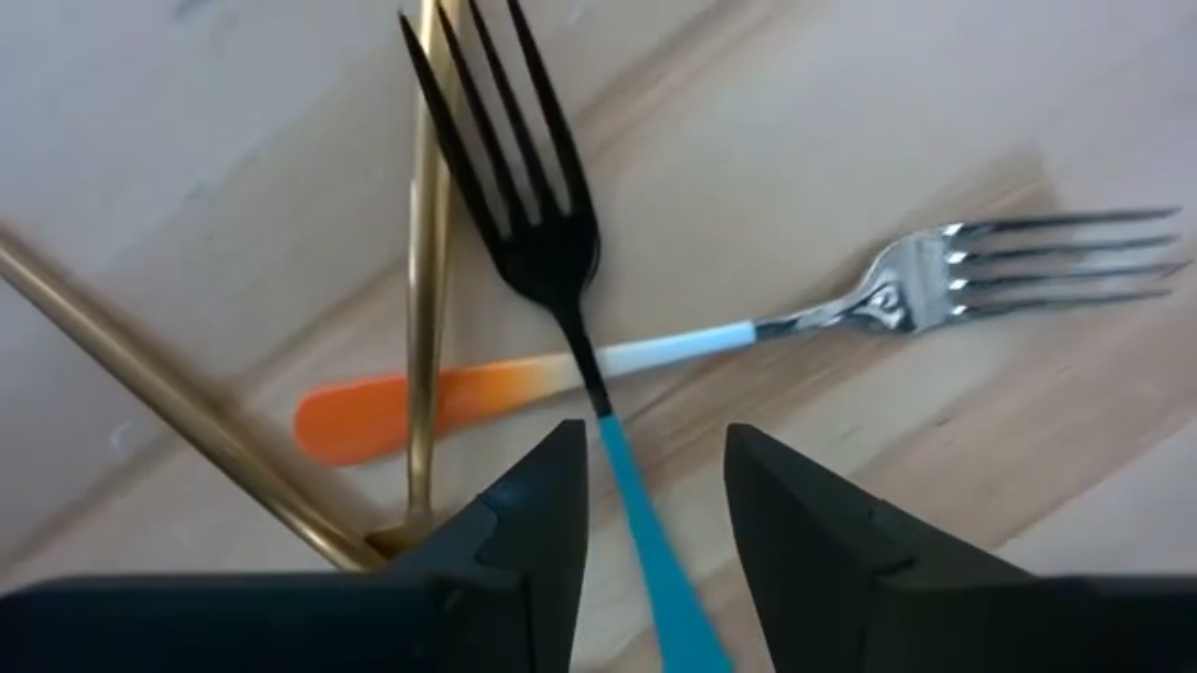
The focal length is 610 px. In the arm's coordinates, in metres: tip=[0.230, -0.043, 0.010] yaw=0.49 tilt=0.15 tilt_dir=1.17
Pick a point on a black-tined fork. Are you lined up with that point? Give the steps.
Black-tined fork: at (550, 255)
Spot straight below the gripper: (639, 407)
Gap right in the image ≈ -0.018 m
Gap up in the image ≈ 0.034 m
Image right, in the arm's axes = (cos(yaw), sin(yaw)) = (cos(0.49), sin(0.49)) = (0.882, 0.471)
Image up, in the arm's axes = (-sin(yaw), cos(yaw)) = (-0.471, 0.882)
Move = gap right × image right + gap up × image up = -0.018 × (0.882, 0.471) + 0.034 × (-0.471, 0.882) = (-0.032, 0.022) m
Target = tip + move = (0.230, -0.043) + (-0.032, 0.022) = (0.198, -0.021) m
Distance to move = √((-0.032)² + 0.022²) = 0.039 m
Lined up (within 0.02 m)? 0.039 ≥ 0.02, so no
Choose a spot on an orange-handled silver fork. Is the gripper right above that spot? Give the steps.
Orange-handled silver fork: at (618, 359)
Spot straight below the gripper: (639, 407)
Gap right in the image ≈ -0.006 m
Gap up in the image ≈ 0.011 m
Image right, in the arm's axes = (cos(yaw), sin(yaw)) = (cos(0.49), sin(0.49)) = (0.882, 0.471)
Image up, in the arm's axes = (-sin(yaw), cos(yaw)) = (-0.471, 0.882)
Move = gap right × image right + gap up × image up = -0.006 × (0.882, 0.471) + 0.011 × (-0.471, 0.882) = (-0.010, 0.007) m
Target = tip + move = (0.230, -0.043) + (-0.010, 0.007) = (0.220, -0.036) m
Distance to move = √((-0.010)² + 0.007²) = 0.012 m
Lined up (within 0.02 m)? 0.012 < 0.02, so yes
